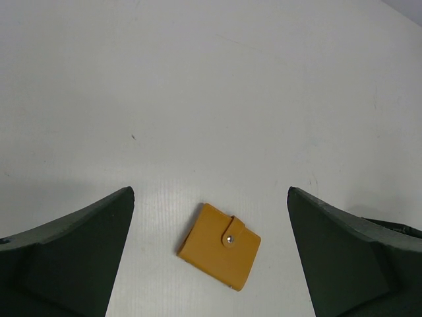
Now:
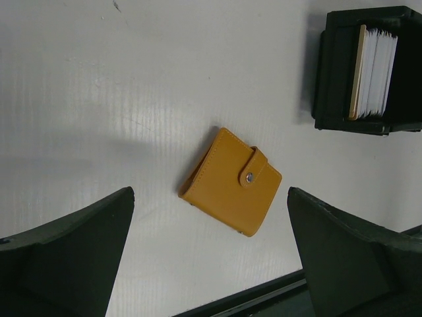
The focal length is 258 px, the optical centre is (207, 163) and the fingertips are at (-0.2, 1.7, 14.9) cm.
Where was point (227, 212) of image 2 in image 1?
[215, 267]
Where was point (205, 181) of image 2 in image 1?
[195, 243]
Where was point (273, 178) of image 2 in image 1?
[253, 240]
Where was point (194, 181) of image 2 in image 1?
[186, 243]
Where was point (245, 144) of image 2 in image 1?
[225, 214]
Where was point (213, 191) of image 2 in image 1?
[202, 250]
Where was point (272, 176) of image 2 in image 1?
[251, 238]
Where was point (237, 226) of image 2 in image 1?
[225, 281]
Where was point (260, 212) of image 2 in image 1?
[245, 268]
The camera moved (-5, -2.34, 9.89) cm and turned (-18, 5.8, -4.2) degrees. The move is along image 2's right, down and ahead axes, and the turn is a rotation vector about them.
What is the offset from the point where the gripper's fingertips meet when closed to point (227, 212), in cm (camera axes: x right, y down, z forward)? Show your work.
Same point in image 1: (215, 267)
Lens distortion: small
Without the rotation = (215, 267) rotated by (18, -5.8, 4.2) degrees = (185, 180)
Parallax in x = 185 - 227 = -42 px
Pixels from centre = 185 - 207 = -22 px
Depth = (focal length · move right - pixels from centre · move ahead) / parallax = (258 · (-5) - (-22) · 9.89) / (-42) = (-1290 - (-217.58)) / (-42) = -1072.42 / (-42) = 25.5 cm
Right of the camera = (x - centre x) · depth / focal length = (227 - 207) · 25.5 / 258 = 2.0 cm
Down from the camera = (y - centre y) · depth / focal length = (212 - 163) · 25.5 / 258 = 4.8 cm
From the fingertips = (right, down, depth) - fingertips = (2.0, 4.8, 25.5) - (-0.2, 1.7, 14.9) = (2.2, 3.1, 10.6) cm
Is that point where the fingertips would close? no
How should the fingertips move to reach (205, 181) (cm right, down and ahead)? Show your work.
Same point in image 1: (195, 243)
Lens distortion: small
Without the rotation = (195, 243) rotated by (18, -5.8, 4.2) degrees = (167, 158)
Parallax in x = 167 - 205 = -38 px
Pixels from centre = 167 - 207 = -40 px
Depth = (focal length · move right - pixels from centre · move ahead) / parallax = (258 · (-5) - (-40) · 9.89) / (-38) = (-1290 - (-395.6)) / (-38) = -894.4 / (-38) = 23.5 cm
Right of the camera = (x - centre x) · depth / focal length = (205 - 207) · 23.5 / 258 = -0.2 cm
Down from the camera = (y - centre y) · depth / focal length = (181 - 163) · 23.5 / 258 = 1.6 cm
From the fingertips = (right, down, depth) - fingertips = (-0.2, 1.6, 23.5) - (-0.2, 1.7, 14.9) = (0.0, -0.1, 8.6) cm
Is that point where the fingertips would close? no
